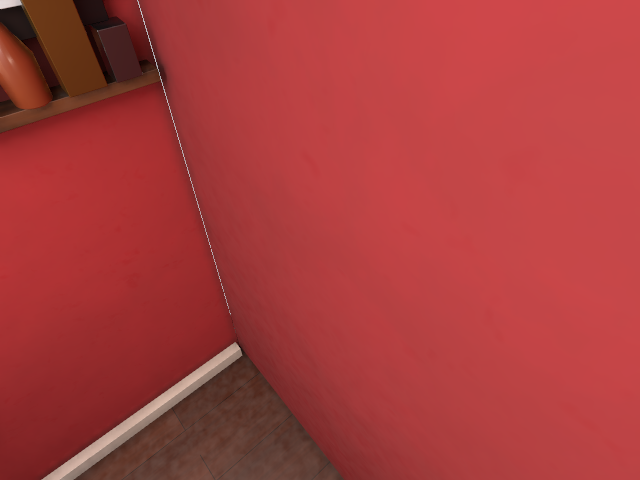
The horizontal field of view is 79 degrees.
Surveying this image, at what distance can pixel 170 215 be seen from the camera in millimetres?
1267

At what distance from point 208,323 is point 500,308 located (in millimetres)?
1573

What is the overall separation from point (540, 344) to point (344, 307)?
1.377 feet

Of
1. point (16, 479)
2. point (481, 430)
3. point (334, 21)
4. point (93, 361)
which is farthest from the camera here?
point (16, 479)

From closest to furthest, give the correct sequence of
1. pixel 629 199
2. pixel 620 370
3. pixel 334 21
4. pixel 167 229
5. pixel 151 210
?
1. pixel 629 199
2. pixel 620 370
3. pixel 334 21
4. pixel 151 210
5. pixel 167 229

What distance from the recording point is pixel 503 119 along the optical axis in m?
0.343

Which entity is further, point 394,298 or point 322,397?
point 322,397

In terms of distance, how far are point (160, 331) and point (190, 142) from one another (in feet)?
2.976

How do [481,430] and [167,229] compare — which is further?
[167,229]

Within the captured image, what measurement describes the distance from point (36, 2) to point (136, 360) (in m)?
1.340

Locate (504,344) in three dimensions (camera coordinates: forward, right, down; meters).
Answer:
(0.488, 0.234, 0.132)

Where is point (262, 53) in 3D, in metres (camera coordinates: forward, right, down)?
(0.579, -0.086, -0.280)

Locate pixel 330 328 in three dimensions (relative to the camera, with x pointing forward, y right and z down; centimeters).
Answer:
(93.4, 2.5, 21.5)

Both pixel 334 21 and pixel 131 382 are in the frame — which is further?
pixel 131 382

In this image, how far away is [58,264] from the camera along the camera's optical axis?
3.608 ft

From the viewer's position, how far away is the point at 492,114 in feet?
1.145

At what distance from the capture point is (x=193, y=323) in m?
1.731

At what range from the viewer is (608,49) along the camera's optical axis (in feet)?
0.861

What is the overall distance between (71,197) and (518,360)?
107.3 centimetres

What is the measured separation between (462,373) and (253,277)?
782mm

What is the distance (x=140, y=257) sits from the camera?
50.75 inches

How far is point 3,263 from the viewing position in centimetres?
99.2

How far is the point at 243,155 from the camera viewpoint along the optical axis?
2.690 ft
